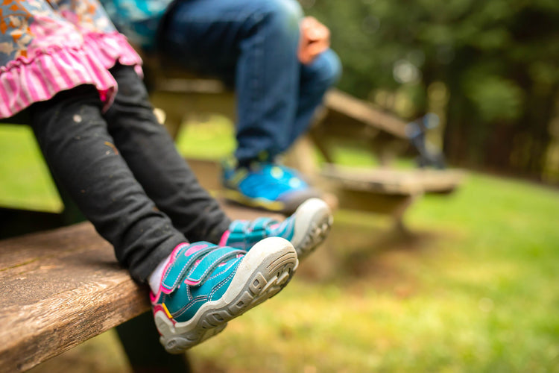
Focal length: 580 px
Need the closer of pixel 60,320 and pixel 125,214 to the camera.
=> Pixel 60,320 is in front.
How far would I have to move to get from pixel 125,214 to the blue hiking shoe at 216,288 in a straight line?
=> 129 millimetres
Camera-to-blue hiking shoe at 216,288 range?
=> It's 552 millimetres away.
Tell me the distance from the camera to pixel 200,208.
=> Close to 704 millimetres.
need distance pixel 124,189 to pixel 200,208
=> approx 121 millimetres
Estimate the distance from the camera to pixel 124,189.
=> Roughly 607 millimetres.
